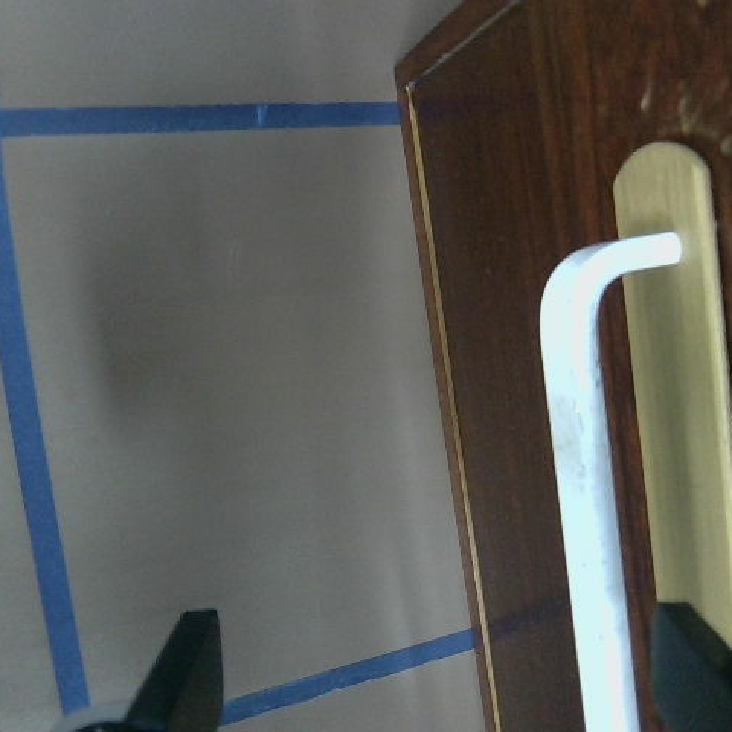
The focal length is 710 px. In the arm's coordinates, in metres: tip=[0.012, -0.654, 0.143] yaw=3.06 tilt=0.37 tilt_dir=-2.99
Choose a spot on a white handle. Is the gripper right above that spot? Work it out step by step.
White handle: at (577, 285)
Going straight down, the gripper lands at: (289, 500)
Error right in the image ~ 0.030 m
Error up in the image ~ 0.075 m
Image right, in the arm's axes = (cos(yaw), sin(yaw)) = (cos(3.06), sin(3.06)) = (-0.997, 0.082)
Image up, in the arm's axes = (-sin(yaw), cos(yaw)) = (-0.082, -0.997)
Move = error right * image right + error up * image up = 0.030 * (-0.997, 0.082) + 0.075 * (-0.082, -0.997) = (-0.036, -0.072) m
Goal = tip + move = (0.012, -0.654) + (-0.036, -0.072) = (-0.024, -0.726) m
Distance to move = sqrt((-0.036)**2 + (-0.072)**2) = 0.080 m
Lined up (within 0.02 m)? 0.080 >= 0.02, so no
